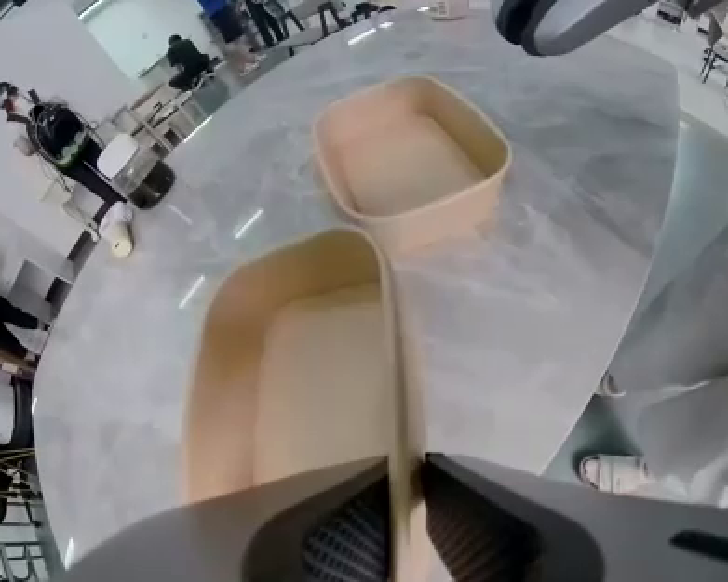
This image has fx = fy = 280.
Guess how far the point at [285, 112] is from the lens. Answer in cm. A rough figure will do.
38 cm.
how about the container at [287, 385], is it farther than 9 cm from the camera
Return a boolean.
True
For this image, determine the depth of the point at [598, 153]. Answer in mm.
183 mm.
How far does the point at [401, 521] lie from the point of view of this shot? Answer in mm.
76 mm.
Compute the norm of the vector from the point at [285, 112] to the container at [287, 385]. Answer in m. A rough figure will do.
0.39 m.
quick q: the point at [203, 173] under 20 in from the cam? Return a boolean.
True
